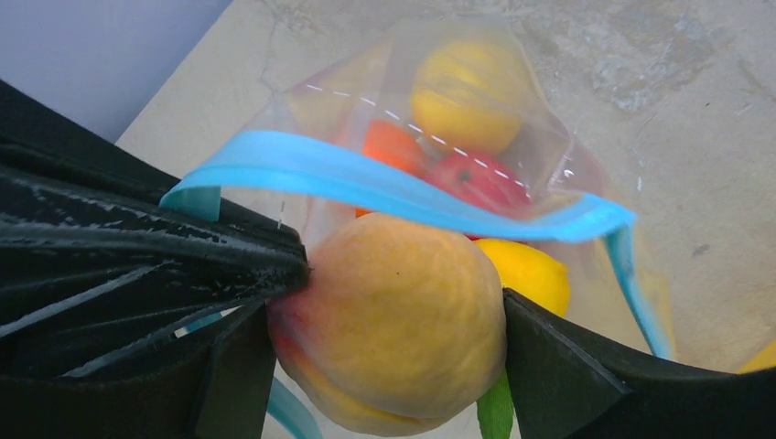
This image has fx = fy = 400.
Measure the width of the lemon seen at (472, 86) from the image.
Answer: About 9.4 centimetres.
